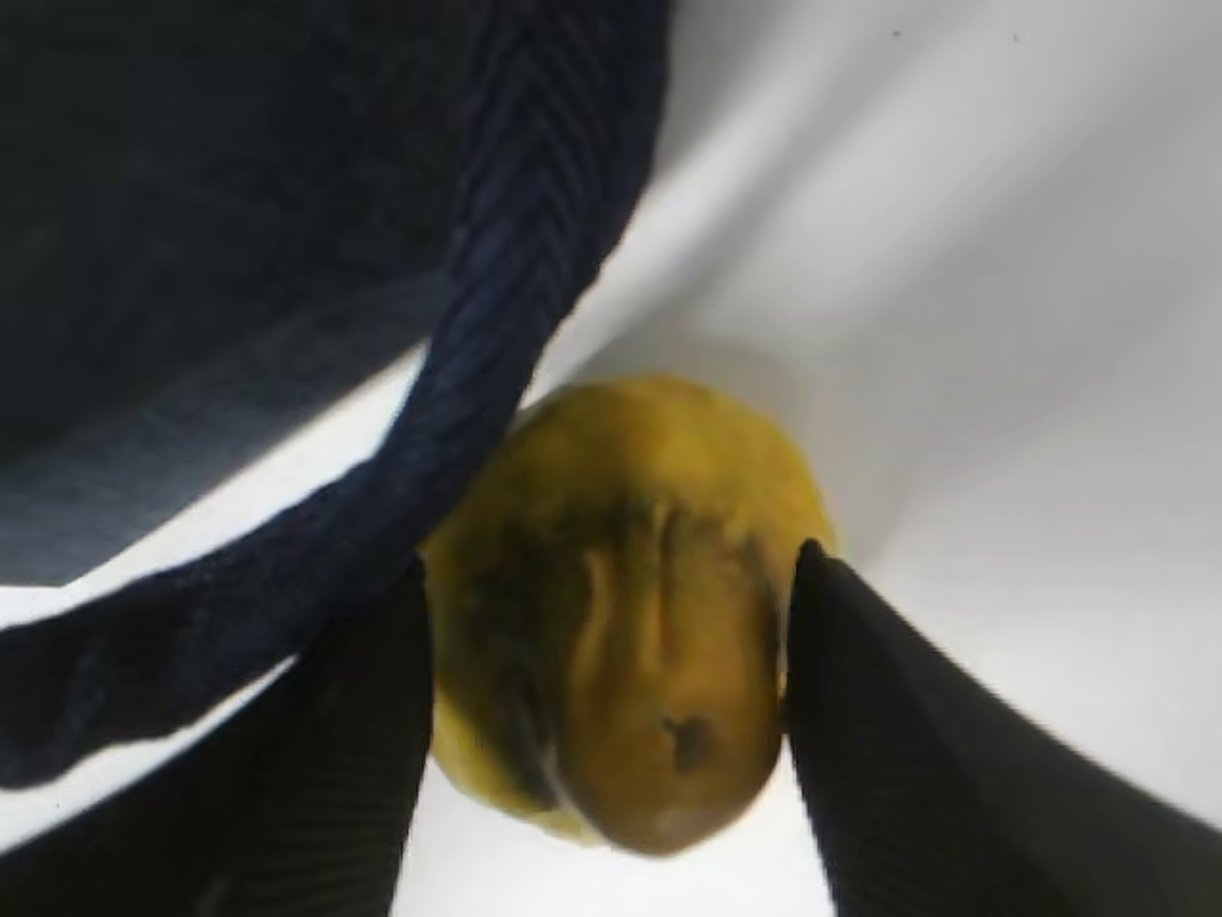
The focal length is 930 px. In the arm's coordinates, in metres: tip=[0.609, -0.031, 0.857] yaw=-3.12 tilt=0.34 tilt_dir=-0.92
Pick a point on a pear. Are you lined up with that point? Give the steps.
Pear: at (613, 614)
Where the gripper would land: (606, 620)
Error right in the image ≈ 0.003 m
Error up in the image ≈ 0.004 m
Image right, in the arm's axes = (cos(yaw), sin(yaw)) = (cos(-3.12), sin(-3.12)) = (-1.000, -0.022)
Image up, in the arm's axes = (-sin(yaw), cos(yaw)) = (0.022, -1.000)
Move = error right × image right + error up × image up = 0.003 × (-1.000, -0.022) + 0.004 × (0.022, -1.000) = (-0.003, -0.004) m
New position = tip + move = (0.609, -0.031) + (-0.003, -0.004) = (0.606, -0.035) m
Distance to move = √((-0.003)² + (-0.004)²) = 0.005 m
Lined up (within 0.02 m)? 0.005 < 0.02, so yes
